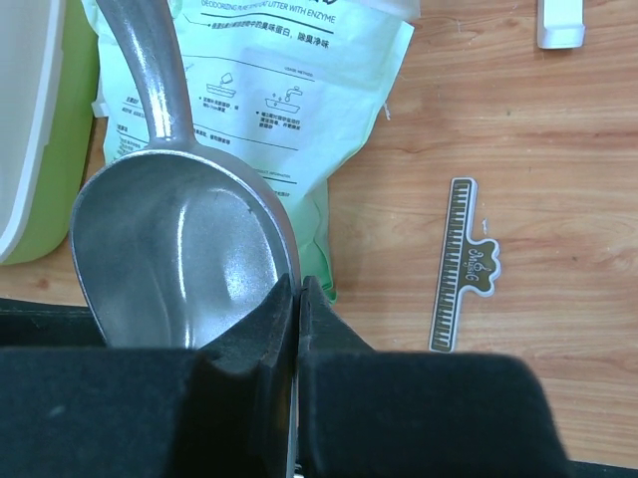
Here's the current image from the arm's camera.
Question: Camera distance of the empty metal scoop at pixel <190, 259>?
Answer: 15.8 cm

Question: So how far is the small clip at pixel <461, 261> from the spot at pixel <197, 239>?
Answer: 23.3 cm

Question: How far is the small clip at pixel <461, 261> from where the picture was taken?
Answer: 31.8 cm

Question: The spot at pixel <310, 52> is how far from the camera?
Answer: 25.7 cm

